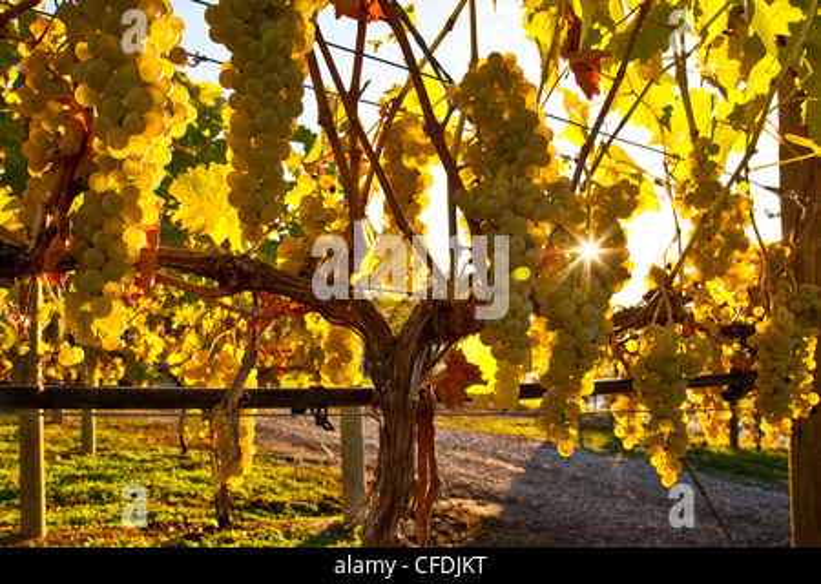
Query: Tell me the distance from the camera to the wooden post at (33, 437). Round it. Write numbers in words.
Result: Three hundred sixty-seven centimetres
Query: Is the spot at pixel (820, 84) in front of the spot at pixel (141, 83), as seen from the camera?
Result: No
Query: Now find how far the spot at pixel (820, 84) is from the wooden post at (33, 437). Round it. Write numbers in words.
Result: Two hundred seventy-six centimetres
